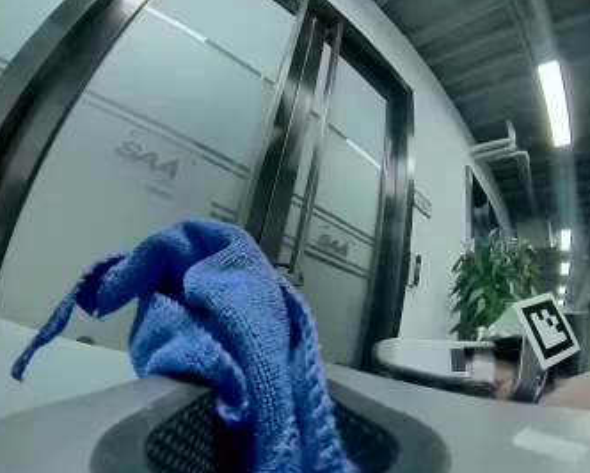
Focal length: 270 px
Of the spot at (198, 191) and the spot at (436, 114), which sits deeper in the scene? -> The spot at (436, 114)
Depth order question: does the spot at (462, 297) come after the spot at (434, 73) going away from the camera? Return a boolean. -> False
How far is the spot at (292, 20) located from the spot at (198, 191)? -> 1.09m
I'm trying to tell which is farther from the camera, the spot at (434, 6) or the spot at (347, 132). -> The spot at (434, 6)
